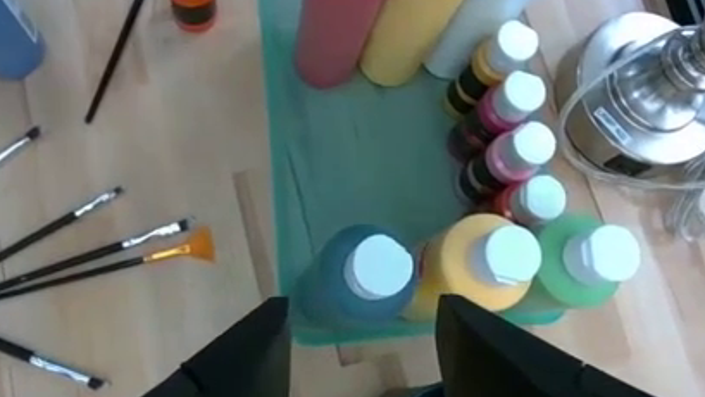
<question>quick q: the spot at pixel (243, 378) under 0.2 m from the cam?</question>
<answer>Yes.</answer>
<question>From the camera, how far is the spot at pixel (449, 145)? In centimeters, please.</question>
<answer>Roughly 44.0 cm.</answer>
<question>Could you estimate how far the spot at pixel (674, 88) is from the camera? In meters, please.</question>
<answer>Roughly 0.417 m.</answer>
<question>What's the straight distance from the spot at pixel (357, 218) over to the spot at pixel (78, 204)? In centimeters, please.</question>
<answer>Roughly 20.1 cm.</answer>
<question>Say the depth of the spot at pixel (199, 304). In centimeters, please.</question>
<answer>Roughly 38.4 cm.</answer>
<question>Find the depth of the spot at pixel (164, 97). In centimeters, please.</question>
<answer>Roughly 41.6 cm.</answer>
